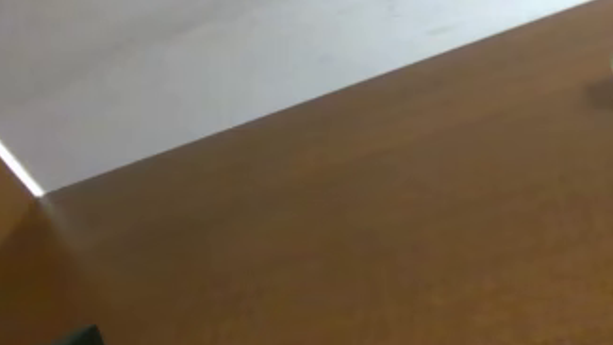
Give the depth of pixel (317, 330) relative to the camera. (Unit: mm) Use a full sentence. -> The distance between the lens and pixel (317, 330) is 369 mm.
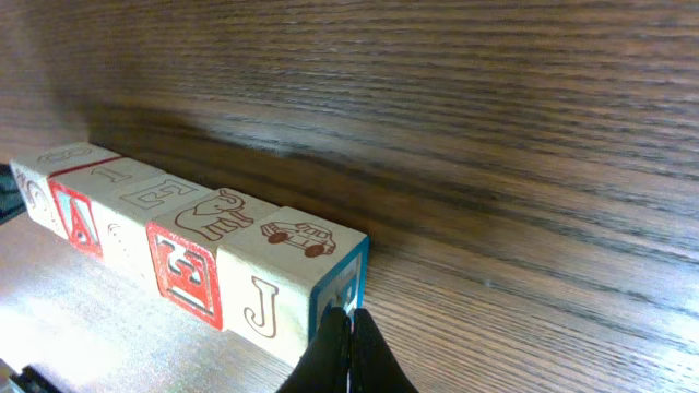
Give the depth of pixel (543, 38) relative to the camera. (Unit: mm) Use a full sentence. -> The distance between the lens and pixel (543, 38) is 69 mm.
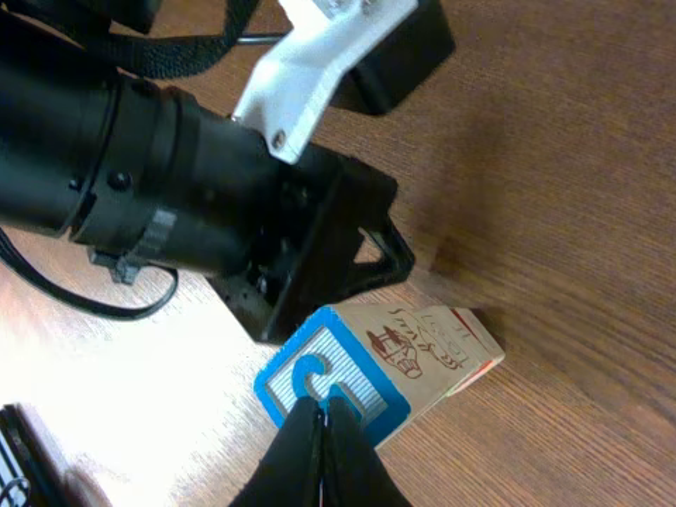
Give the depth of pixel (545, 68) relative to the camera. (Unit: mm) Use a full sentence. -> The distance between the lens and pixel (545, 68) is 235 mm.
